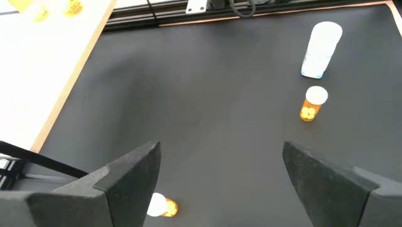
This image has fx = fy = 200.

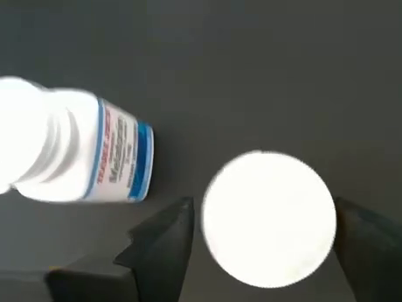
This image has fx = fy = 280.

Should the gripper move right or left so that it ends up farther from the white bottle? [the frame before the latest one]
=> Left.
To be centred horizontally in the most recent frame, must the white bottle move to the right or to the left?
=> Right.
